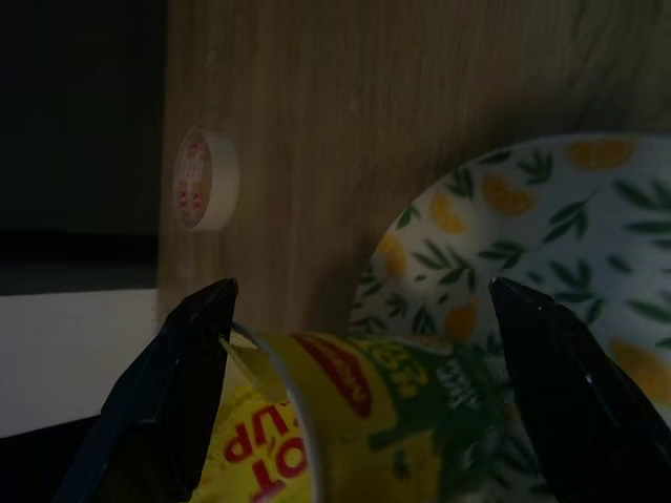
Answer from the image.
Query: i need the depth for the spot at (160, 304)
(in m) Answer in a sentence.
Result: The z-distance from the camera to the spot at (160, 304) is 0.50 meters.
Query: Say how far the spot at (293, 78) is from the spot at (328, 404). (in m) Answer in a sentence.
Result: The actual distance between the spot at (293, 78) and the spot at (328, 404) is close to 0.23 meters.
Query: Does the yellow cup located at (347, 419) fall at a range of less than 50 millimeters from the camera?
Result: nope
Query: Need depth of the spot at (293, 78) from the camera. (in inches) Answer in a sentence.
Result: The spot at (293, 78) is at a depth of 11 inches.
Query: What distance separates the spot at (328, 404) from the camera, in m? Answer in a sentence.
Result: In this image, the depth of the spot at (328, 404) is roughly 0.10 meters.
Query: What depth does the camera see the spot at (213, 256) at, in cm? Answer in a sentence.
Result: The distance between the lens and the spot at (213, 256) is 38 centimeters.
